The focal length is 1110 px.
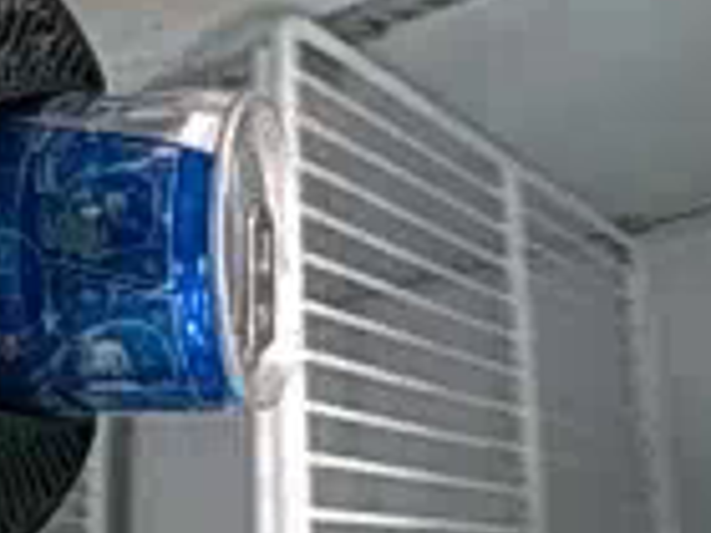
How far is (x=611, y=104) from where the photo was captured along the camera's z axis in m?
0.484

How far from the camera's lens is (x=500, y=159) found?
50.7 cm

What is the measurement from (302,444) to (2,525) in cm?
19.3

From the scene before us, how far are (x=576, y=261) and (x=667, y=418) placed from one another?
0.116 m

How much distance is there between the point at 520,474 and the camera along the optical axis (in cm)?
47.7

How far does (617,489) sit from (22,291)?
48.5 centimetres

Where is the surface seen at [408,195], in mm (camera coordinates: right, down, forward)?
(23, -30, 468)

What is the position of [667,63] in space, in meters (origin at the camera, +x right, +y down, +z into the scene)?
(0.130, -0.084, 0.448)

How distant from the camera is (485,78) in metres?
0.453

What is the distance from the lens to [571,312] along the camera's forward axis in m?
0.576

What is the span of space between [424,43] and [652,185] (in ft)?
0.674

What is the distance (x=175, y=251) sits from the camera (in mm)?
161

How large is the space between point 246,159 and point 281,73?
0.219 metres

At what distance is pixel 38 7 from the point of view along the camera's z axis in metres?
0.168

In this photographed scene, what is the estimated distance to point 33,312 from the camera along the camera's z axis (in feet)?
0.521

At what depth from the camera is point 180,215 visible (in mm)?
162

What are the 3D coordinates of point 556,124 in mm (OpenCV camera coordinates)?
(93, -65, 501)
